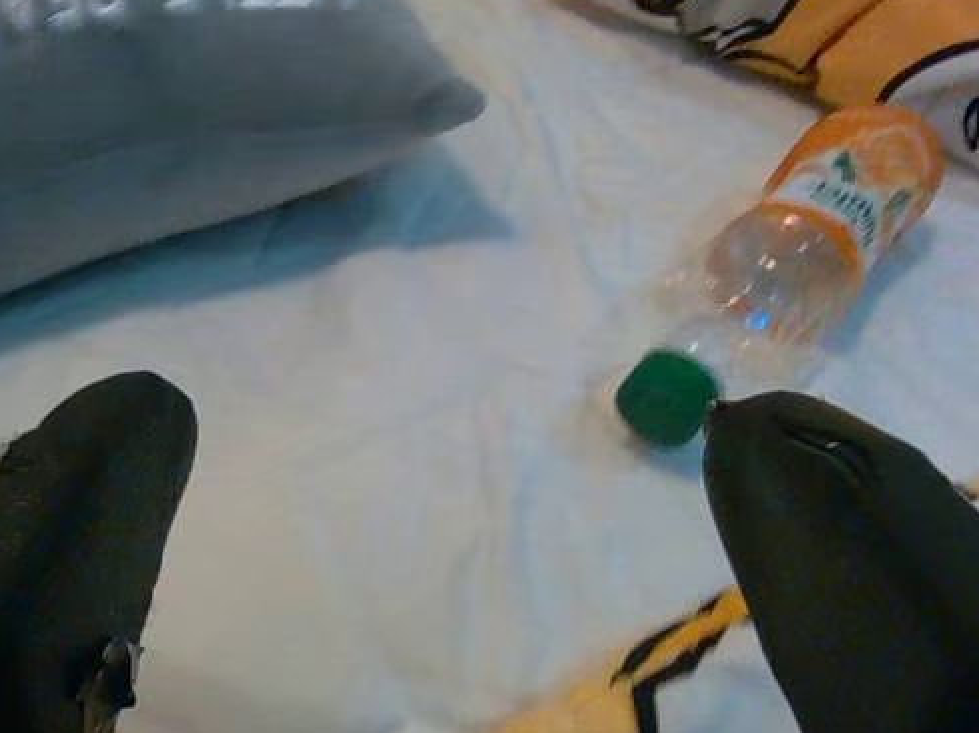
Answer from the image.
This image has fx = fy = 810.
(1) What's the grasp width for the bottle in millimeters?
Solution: 52 mm
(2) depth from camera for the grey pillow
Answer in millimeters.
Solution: 281 mm
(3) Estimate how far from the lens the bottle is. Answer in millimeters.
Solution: 292 mm
